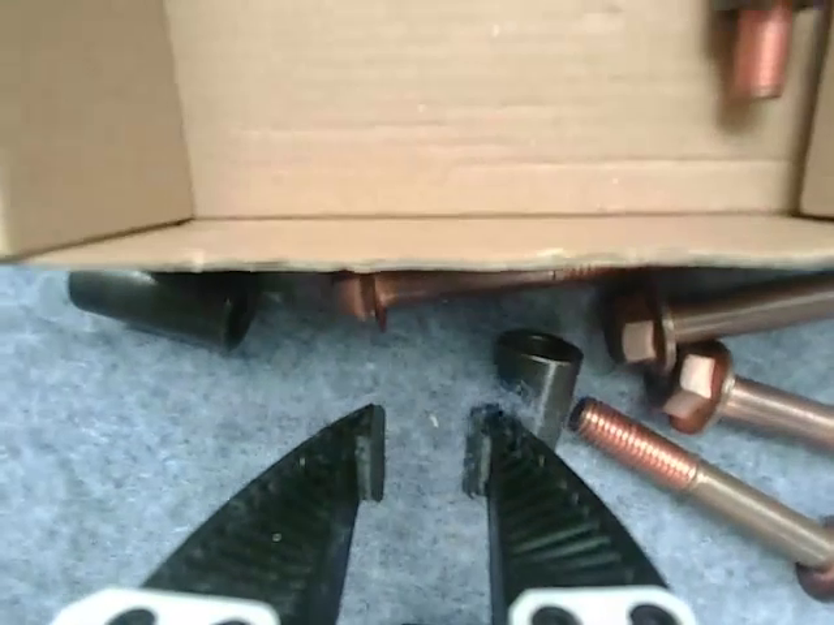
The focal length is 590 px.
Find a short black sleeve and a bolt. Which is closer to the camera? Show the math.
Short black sleeve: at (537, 375), depth ≈ 12.2 cm
Bolt: at (756, 54), depth ≈ 10.2 cm
Depths: 10.2 < 12.2
Answer: bolt
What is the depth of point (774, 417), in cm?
12.2
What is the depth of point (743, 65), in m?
0.105
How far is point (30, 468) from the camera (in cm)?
15.0
